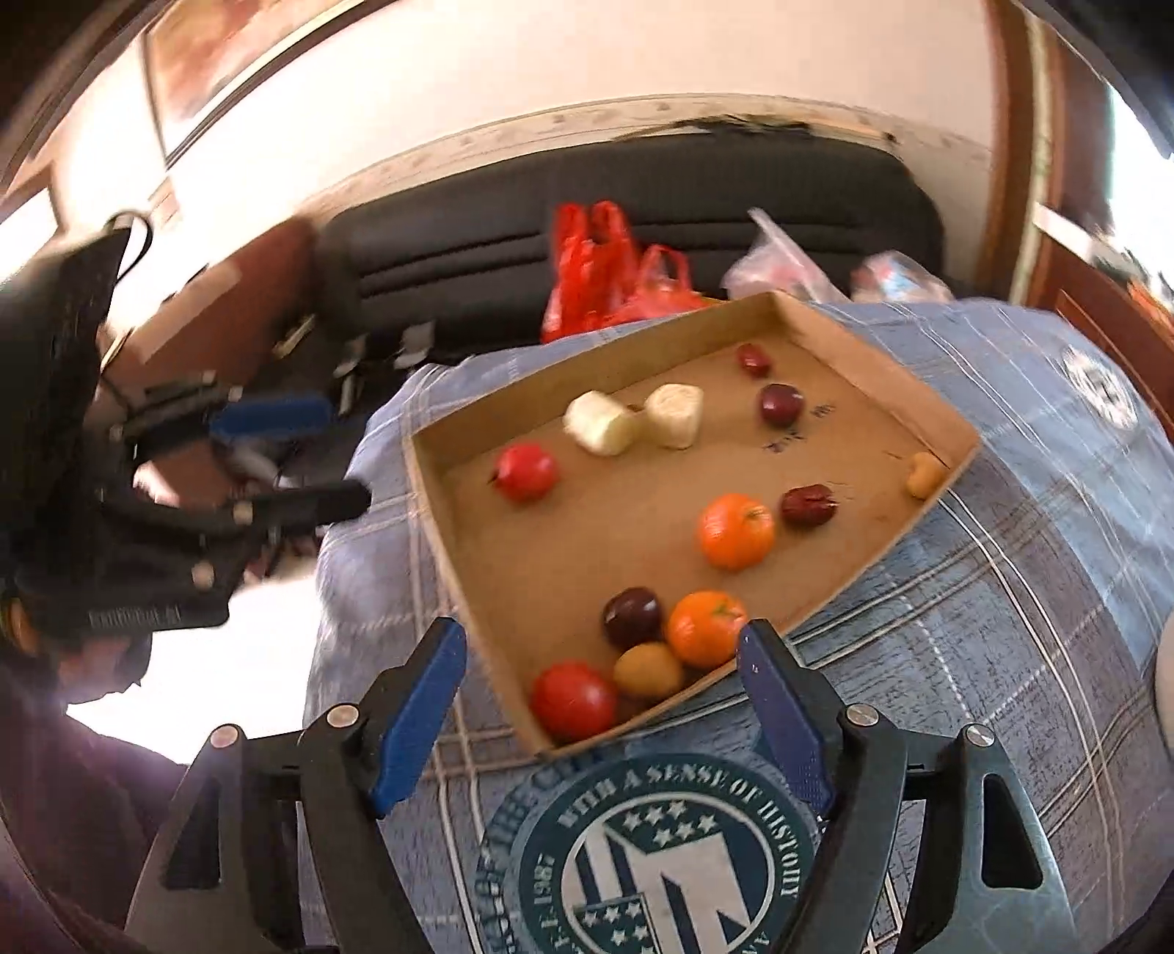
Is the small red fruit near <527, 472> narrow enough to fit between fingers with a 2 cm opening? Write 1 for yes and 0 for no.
0
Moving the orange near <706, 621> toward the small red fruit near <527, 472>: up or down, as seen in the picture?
up
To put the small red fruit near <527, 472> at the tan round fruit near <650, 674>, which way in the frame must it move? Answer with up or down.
down
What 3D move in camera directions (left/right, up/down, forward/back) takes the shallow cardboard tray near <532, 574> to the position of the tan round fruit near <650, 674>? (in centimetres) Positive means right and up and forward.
[+5.4, -3.1, -5.7]
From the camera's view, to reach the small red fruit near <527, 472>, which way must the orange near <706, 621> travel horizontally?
left
